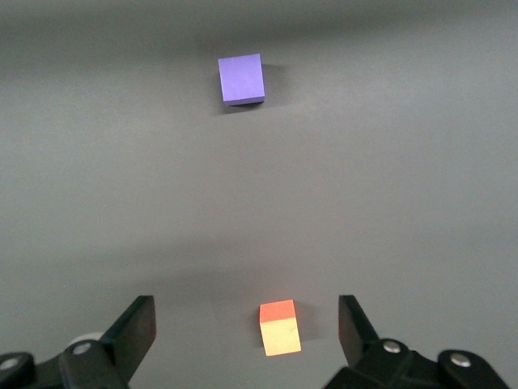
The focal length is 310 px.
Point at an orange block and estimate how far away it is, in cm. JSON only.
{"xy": [278, 319], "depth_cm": 51.8}
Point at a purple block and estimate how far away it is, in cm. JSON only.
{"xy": [239, 72], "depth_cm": 45.6}
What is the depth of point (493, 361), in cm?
58.9
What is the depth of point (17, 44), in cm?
50.5
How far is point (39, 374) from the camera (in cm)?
10.3
